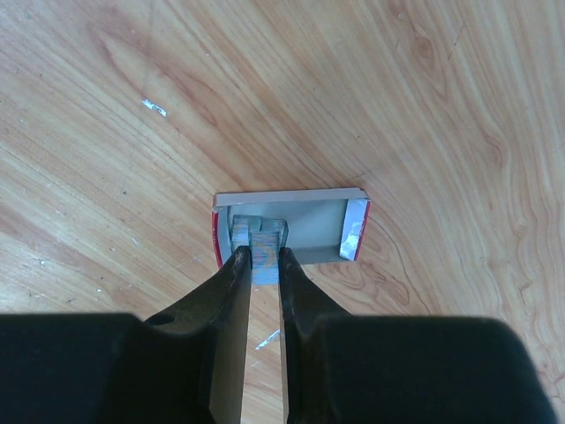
In this image, the depth of point 19,40 is roughly 10.8 cm.
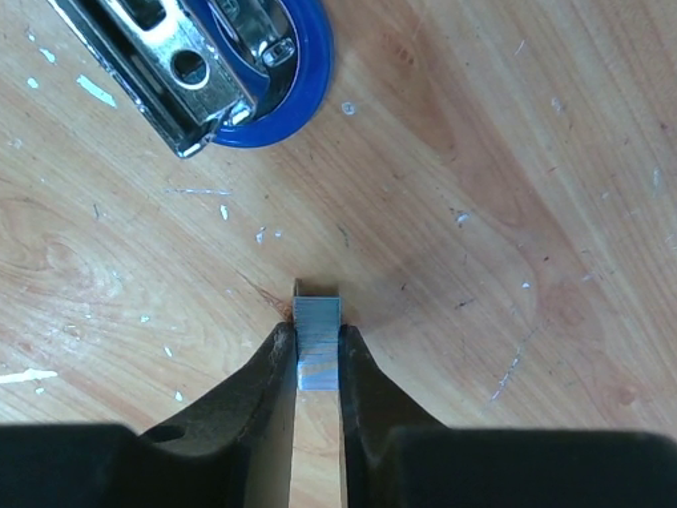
In this image, the depth of point 478,410 is roughly 17.3 cm.
